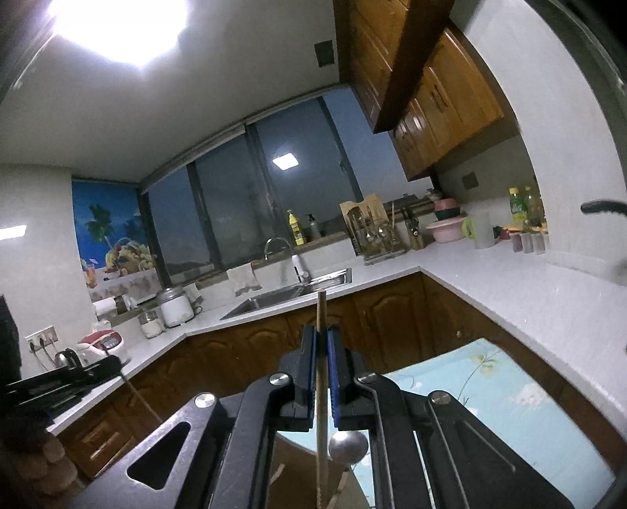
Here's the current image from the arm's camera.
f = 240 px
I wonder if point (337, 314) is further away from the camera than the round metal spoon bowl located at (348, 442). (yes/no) yes
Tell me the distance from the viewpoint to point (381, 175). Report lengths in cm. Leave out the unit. 170.9
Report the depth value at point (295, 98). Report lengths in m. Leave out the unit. 1.676
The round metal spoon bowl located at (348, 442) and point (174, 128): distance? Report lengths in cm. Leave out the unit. 215.9
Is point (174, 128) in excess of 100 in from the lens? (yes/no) no
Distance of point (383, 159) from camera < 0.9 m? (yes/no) no
